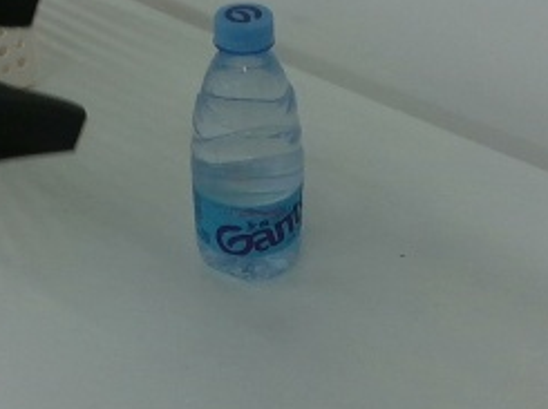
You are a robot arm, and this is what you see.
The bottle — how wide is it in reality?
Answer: I'd put it at 6.0 cm.
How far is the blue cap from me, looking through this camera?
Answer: I'd estimate 52.6 cm.
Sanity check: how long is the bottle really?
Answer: That's around 16.2 cm.
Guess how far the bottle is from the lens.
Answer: 55.5 cm, roughly.
